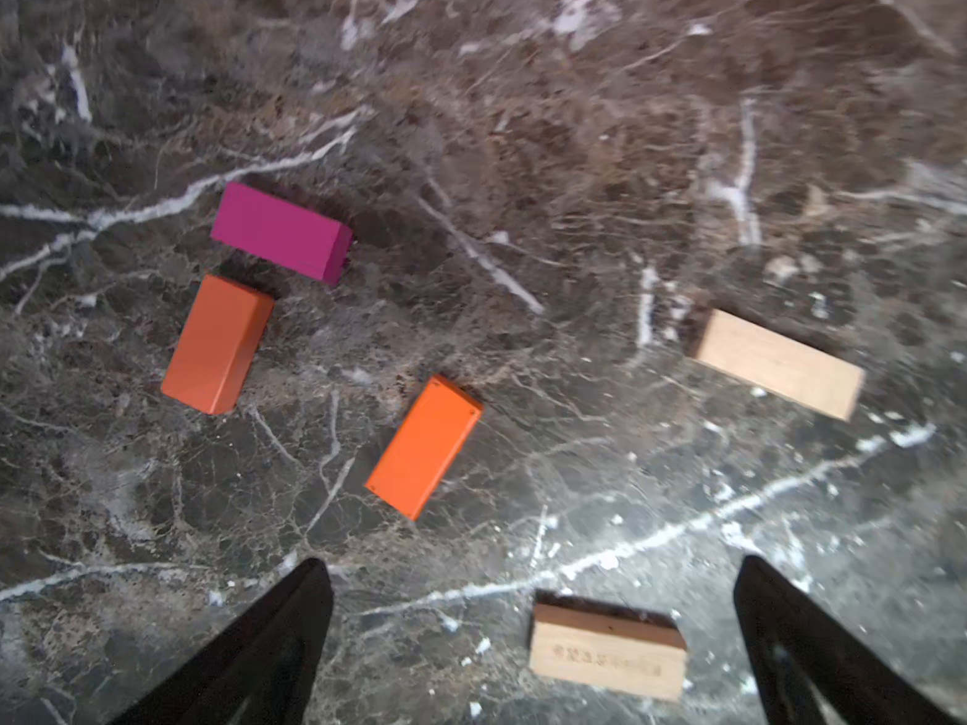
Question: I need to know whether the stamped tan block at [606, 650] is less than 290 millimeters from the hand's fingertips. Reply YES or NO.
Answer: YES

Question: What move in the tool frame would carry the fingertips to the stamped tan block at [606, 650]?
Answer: 38 millimeters right, then 125 millimeters down, then 53 millimeters forward

